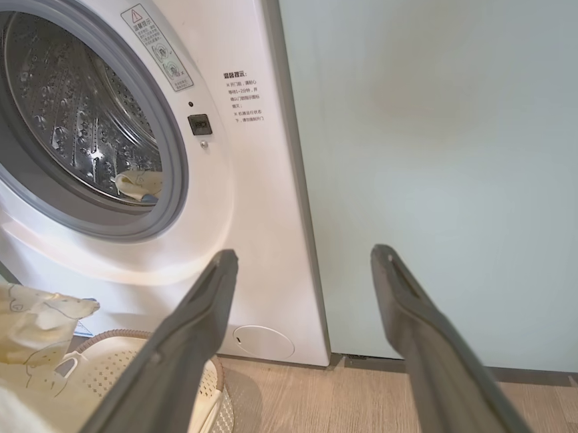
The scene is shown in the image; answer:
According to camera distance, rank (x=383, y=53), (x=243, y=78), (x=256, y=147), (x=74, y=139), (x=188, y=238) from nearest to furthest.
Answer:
(x=383, y=53) → (x=243, y=78) → (x=256, y=147) → (x=188, y=238) → (x=74, y=139)

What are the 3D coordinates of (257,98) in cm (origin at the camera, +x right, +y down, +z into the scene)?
(-2.9, -10.9, 30.1)

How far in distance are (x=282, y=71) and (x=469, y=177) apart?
20.0 cm

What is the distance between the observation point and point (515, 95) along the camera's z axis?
25.1cm

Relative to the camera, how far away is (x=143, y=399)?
0.194ft

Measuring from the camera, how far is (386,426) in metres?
0.516

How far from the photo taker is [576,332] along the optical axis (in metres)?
0.402

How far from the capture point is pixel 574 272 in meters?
0.344

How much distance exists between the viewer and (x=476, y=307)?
0.410m

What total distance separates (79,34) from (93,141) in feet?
0.916

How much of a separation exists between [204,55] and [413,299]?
284 millimetres

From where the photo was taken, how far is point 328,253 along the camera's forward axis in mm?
404

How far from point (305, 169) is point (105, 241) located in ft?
1.211

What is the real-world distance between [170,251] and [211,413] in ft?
0.771

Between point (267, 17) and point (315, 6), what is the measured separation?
0.040 m

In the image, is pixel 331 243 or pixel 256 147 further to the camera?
pixel 331 243

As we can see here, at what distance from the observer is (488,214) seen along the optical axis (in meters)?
0.323

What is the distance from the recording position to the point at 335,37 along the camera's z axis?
256 millimetres

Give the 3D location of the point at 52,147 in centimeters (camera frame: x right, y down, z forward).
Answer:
(-38.3, -11.1, 53.7)

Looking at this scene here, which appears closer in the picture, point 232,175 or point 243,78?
point 243,78

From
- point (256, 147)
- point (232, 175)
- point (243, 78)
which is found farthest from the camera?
point (232, 175)

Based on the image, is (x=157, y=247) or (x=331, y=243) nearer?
(x=331, y=243)

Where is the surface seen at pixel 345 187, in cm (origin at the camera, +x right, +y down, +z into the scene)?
(6.0, -3.0, 34.0)
